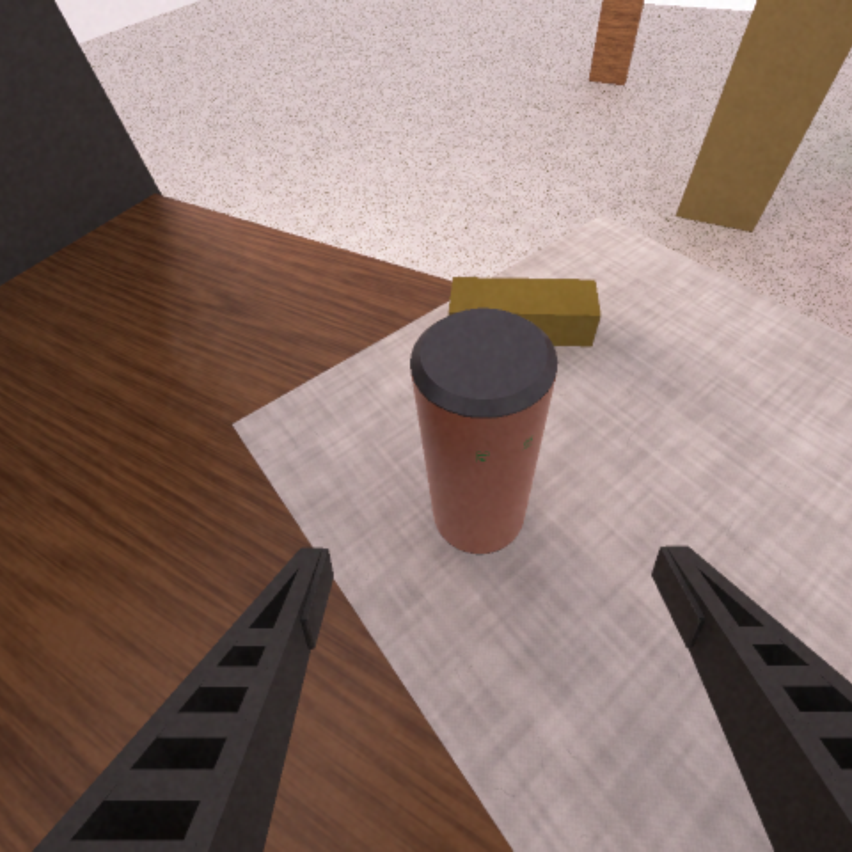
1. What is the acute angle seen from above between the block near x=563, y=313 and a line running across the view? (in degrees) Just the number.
7
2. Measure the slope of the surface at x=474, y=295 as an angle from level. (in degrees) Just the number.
0
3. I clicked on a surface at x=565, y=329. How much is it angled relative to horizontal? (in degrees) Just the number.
90
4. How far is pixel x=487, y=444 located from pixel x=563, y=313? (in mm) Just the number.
196
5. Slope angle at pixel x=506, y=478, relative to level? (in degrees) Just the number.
90
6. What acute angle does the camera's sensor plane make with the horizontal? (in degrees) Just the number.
36
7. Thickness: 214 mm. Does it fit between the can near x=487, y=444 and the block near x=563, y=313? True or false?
False.
